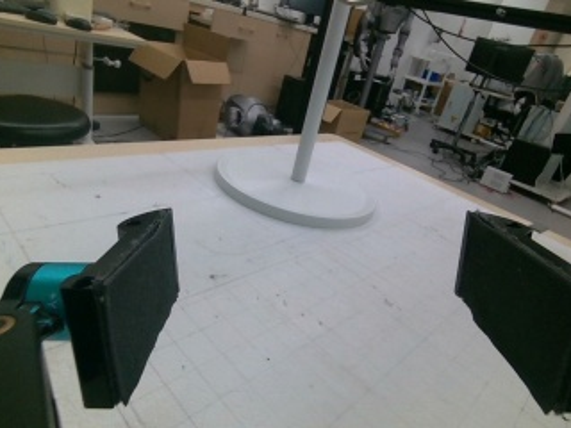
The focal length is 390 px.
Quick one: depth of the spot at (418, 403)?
about 0.237 metres
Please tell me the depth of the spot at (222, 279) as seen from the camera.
about 0.301 metres
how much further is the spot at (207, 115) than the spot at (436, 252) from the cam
about 1.899 metres
